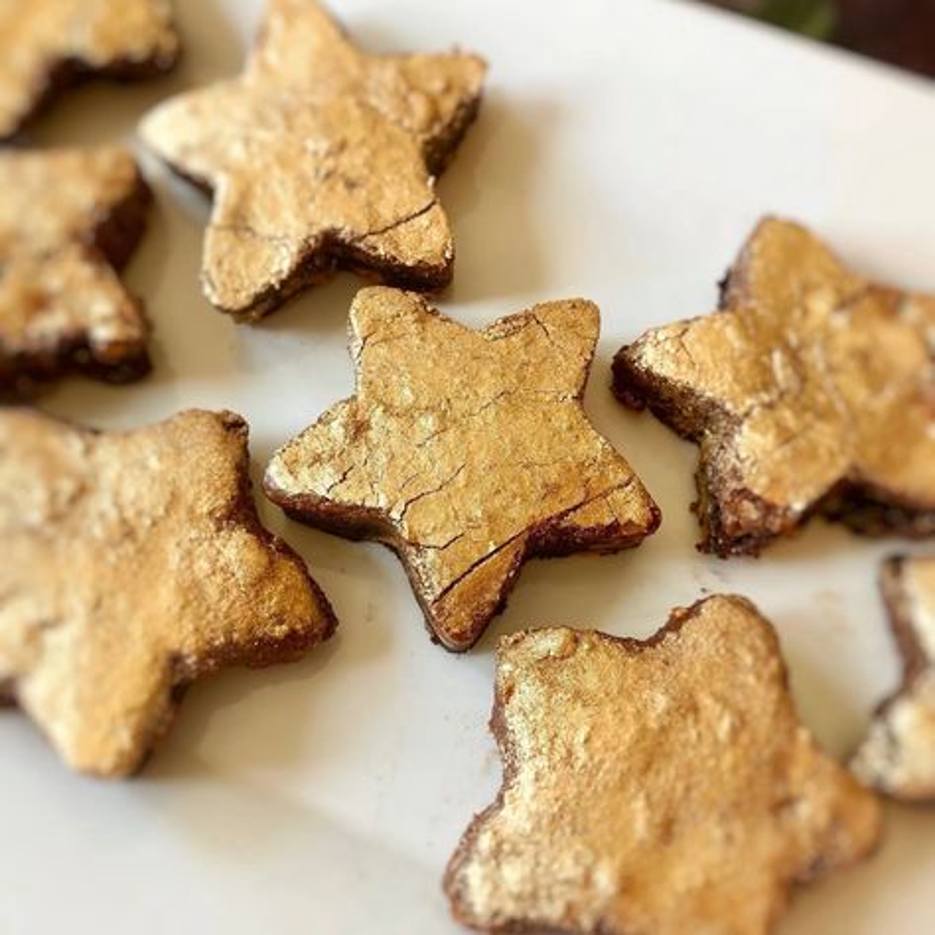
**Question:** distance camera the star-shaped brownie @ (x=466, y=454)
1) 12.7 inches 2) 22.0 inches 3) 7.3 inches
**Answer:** 1)

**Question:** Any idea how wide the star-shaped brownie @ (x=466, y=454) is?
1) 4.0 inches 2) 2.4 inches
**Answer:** 2)

